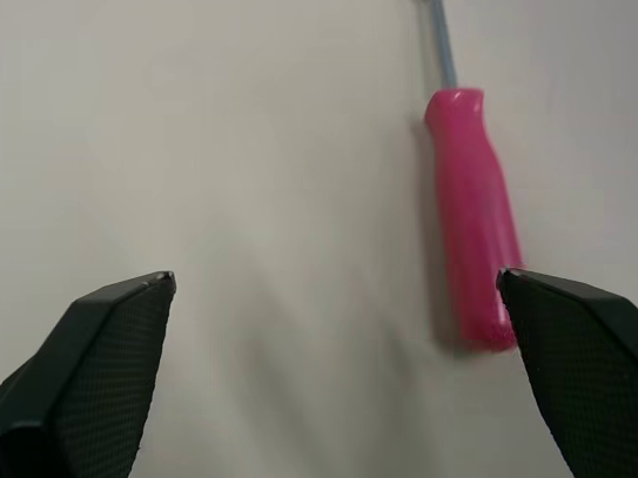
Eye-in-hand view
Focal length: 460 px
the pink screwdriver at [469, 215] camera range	12.9 centimeters
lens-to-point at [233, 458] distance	11.8 centimeters
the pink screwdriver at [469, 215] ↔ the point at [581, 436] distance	6.7 centimeters
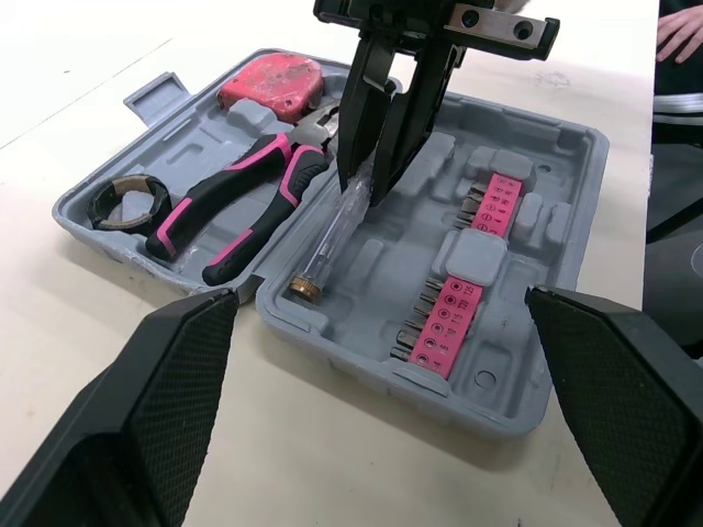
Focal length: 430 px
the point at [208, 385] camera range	8.3 centimeters
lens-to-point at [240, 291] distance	18.5 centimeters
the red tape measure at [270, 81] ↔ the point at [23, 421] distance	22.4 centimeters
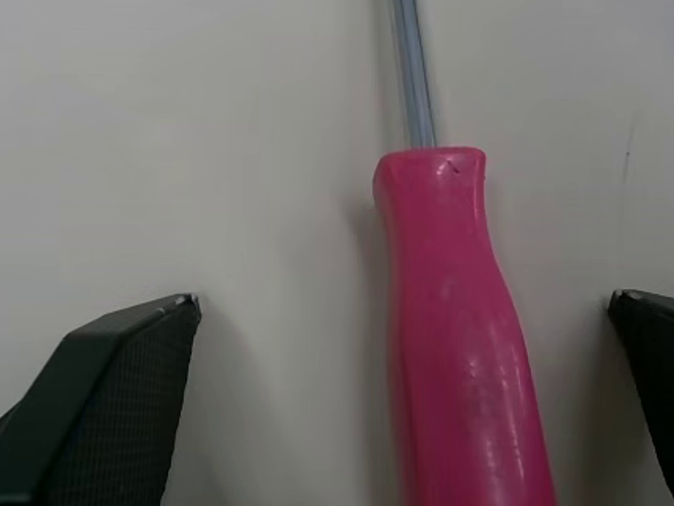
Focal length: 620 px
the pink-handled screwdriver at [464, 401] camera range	7.9 centimeters
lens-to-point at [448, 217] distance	9.0 centimeters
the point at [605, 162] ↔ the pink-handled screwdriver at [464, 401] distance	5.4 centimeters
